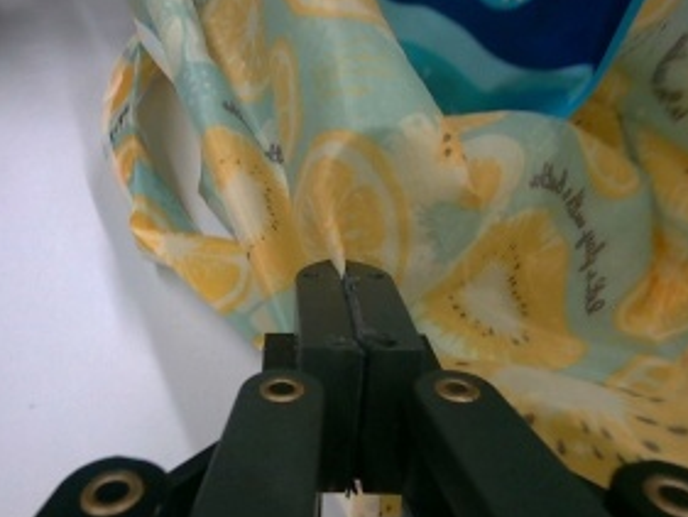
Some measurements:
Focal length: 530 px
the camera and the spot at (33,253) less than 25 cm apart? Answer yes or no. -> yes
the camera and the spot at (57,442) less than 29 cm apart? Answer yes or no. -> yes
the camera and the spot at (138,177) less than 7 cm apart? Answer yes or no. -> no
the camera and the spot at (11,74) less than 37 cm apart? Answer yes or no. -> yes
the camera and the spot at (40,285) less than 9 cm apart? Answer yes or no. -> no
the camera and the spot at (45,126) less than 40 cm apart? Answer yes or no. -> yes
